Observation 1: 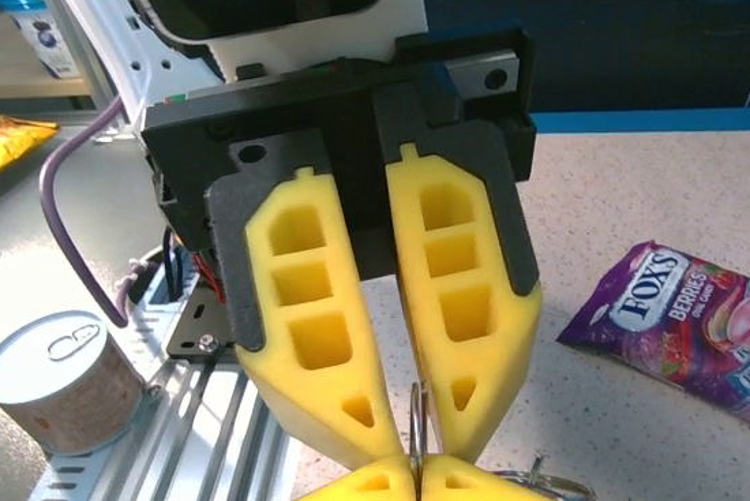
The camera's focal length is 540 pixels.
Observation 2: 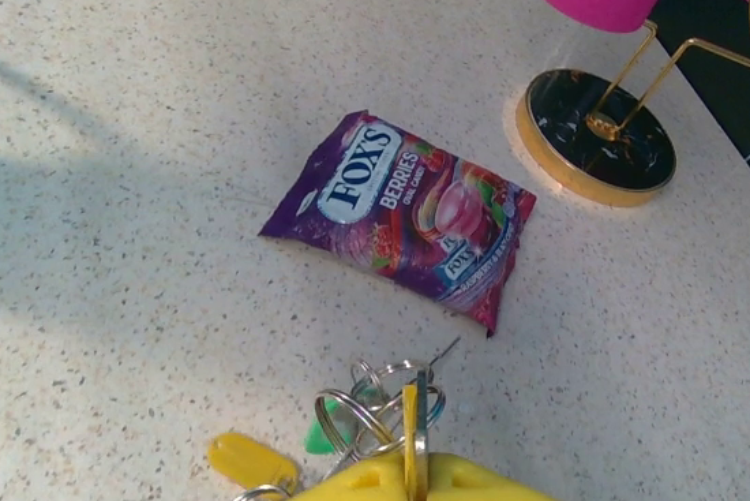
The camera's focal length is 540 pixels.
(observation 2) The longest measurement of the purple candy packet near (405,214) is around 163 mm.
